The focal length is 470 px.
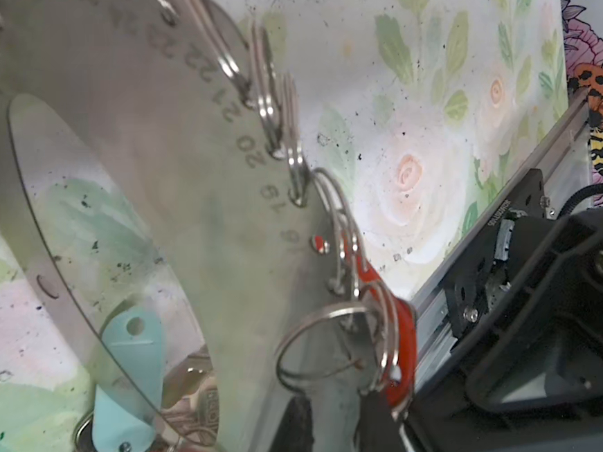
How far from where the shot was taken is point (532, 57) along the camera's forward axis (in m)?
0.440

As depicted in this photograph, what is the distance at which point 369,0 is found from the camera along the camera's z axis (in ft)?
0.851

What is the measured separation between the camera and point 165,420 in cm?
19.0

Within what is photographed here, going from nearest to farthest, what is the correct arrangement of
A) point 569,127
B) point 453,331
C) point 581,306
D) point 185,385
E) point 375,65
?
point 581,306 < point 185,385 < point 375,65 < point 453,331 < point 569,127

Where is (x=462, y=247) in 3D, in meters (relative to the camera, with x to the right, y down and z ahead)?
(0.131, 0.015, 0.374)

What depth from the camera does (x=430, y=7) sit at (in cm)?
30.5

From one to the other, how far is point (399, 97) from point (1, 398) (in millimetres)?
240

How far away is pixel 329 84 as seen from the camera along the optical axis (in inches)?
9.70

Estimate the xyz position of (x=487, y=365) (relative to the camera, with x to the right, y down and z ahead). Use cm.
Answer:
(4.3, 2.9, 10.9)

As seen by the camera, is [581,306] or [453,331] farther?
[453,331]

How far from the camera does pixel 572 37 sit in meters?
0.564

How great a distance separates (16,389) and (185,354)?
5.9 centimetres

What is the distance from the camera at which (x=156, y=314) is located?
0.194 m

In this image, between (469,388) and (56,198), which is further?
(56,198)

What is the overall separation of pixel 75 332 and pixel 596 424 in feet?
0.520

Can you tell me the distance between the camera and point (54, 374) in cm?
17.5

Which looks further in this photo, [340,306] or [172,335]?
[172,335]

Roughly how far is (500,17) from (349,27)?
20.9cm

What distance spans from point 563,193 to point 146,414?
1.710 feet

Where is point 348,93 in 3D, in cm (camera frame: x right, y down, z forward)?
(2.7, -7.2, 25.8)

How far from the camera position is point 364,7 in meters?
0.258

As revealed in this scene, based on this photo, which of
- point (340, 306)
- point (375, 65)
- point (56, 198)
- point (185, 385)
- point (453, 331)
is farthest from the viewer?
point (453, 331)

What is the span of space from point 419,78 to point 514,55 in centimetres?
16.9
